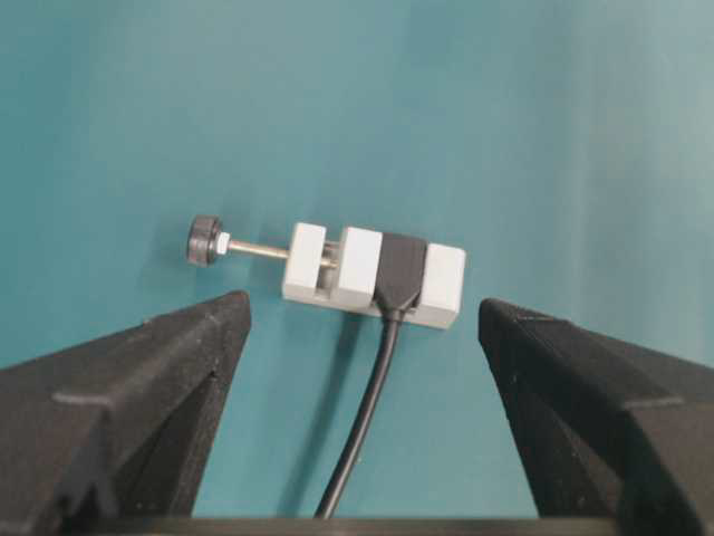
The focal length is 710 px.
1. Point to a black knob, then give the depth in cm. Return JSON.
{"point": [206, 240], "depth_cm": 26}
2. Estimate the distance between the camera and the point at [16, 384]. Give it in cm. Roughly is fine. Return JSON.
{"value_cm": 10}
3. Where along the depth axis is the tape, counting from the camera in cm? Roughly is fine. Return JSON.
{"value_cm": null}
